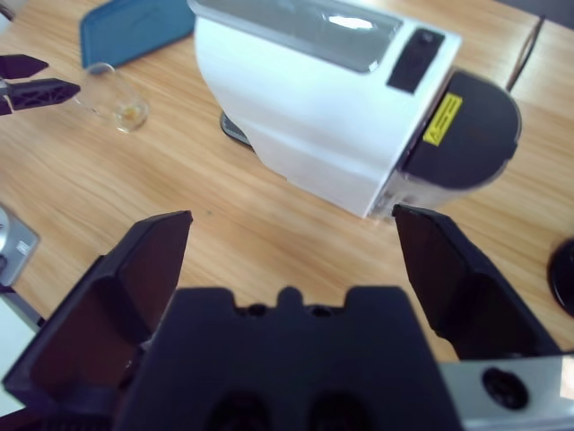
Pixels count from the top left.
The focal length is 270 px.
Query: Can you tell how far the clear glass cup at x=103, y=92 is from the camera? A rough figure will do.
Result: 0.48 m, roughly.
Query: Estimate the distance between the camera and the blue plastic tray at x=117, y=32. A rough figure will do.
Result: Depth: 0.51 m.
